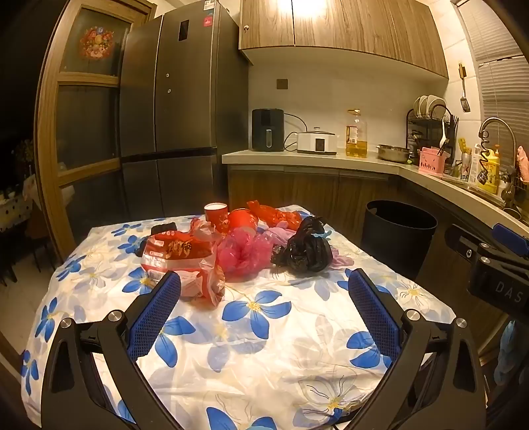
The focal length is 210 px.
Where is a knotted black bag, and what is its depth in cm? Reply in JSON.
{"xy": [306, 248], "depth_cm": 34.4}
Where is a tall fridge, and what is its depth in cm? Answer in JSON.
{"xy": [175, 99], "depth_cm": 87.4}
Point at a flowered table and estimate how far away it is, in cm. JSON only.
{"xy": [258, 347], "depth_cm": 21.8}
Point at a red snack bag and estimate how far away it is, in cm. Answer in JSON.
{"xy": [180, 256], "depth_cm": 28.5}
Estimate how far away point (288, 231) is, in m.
0.438
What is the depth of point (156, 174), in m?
1.054
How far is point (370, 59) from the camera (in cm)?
93.1
